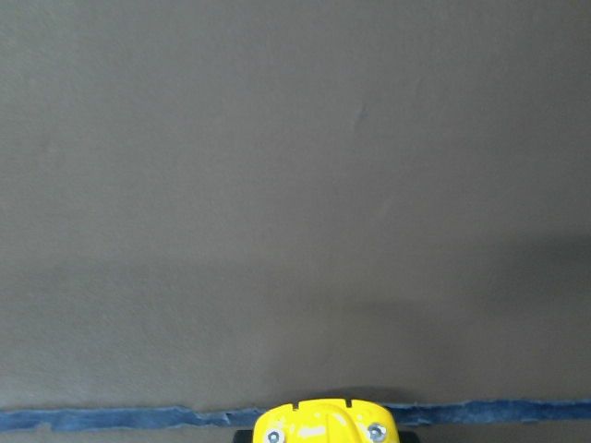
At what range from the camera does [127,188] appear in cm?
14.4

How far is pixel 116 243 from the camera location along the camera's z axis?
0.15m

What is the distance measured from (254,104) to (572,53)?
0.334ft

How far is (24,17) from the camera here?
0.13 meters

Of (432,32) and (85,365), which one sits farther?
(85,365)

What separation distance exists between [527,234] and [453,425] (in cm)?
7.6

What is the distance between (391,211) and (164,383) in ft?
0.34

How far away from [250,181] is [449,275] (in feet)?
0.25

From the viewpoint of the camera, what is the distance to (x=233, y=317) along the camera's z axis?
0.504ft

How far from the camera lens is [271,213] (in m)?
0.15

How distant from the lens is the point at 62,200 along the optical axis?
145mm

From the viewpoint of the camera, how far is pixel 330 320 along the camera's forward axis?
0.504 feet

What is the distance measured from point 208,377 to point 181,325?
0.02m

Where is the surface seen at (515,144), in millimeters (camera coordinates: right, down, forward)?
(72, -26, 141)

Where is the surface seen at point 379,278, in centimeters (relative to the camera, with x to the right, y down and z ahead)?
(2.9, 1.9, 15.0)

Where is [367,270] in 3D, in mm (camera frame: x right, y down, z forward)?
(25, 16, 150)

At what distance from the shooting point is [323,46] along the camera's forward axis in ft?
0.44

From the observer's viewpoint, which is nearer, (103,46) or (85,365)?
(103,46)

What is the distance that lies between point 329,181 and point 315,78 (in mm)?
33

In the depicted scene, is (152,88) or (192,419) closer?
(152,88)

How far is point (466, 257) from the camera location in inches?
5.85
